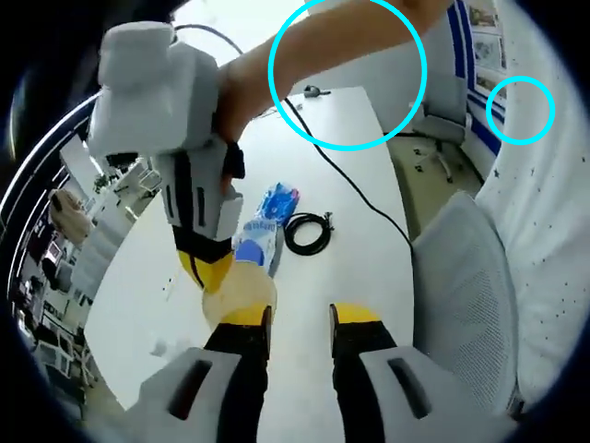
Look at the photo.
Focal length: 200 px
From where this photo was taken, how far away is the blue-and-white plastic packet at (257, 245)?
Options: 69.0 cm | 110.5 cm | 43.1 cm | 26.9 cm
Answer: 43.1 cm
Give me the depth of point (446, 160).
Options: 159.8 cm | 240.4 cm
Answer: 159.8 cm
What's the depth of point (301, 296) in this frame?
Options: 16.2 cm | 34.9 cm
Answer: 34.9 cm
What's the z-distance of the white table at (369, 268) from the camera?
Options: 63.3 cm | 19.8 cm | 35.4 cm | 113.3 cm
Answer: 35.4 cm
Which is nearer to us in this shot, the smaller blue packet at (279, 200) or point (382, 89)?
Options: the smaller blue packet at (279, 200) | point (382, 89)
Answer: the smaller blue packet at (279, 200)
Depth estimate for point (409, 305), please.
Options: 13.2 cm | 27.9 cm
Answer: 27.9 cm
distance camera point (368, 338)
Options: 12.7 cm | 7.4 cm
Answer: 7.4 cm
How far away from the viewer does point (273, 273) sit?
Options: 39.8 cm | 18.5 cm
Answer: 39.8 cm
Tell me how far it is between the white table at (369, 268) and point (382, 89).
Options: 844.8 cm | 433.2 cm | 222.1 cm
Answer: 222.1 cm
